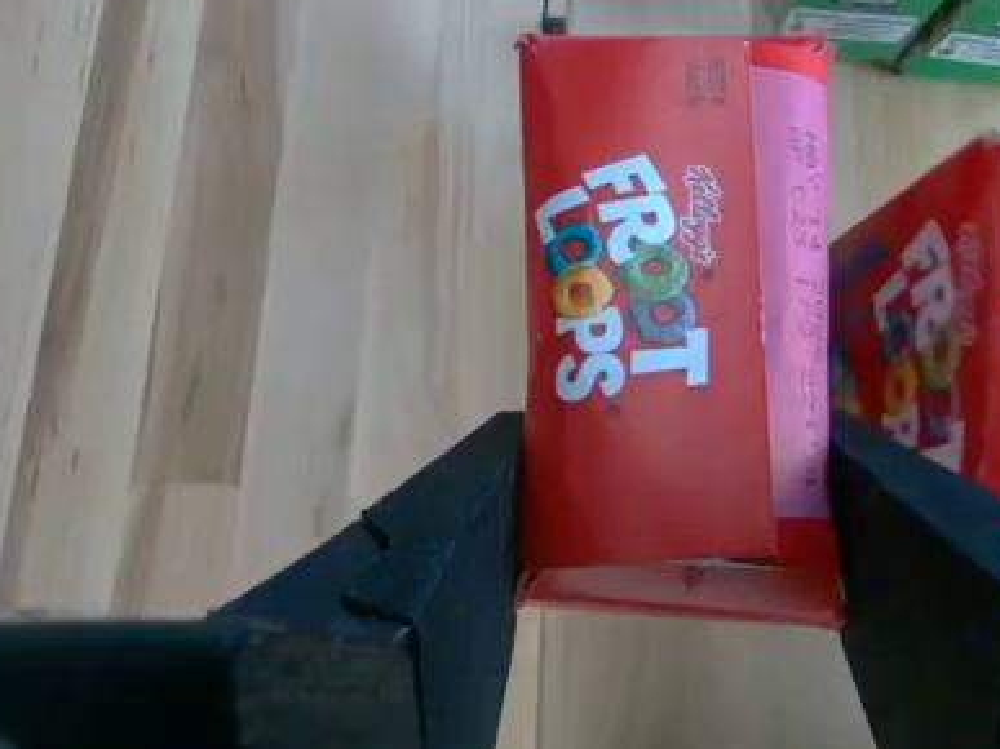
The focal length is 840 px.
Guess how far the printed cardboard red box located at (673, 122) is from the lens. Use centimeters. 10.3cm.
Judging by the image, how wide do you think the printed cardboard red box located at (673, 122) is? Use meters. 0.034m.
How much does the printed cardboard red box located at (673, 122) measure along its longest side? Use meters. 0.069m.
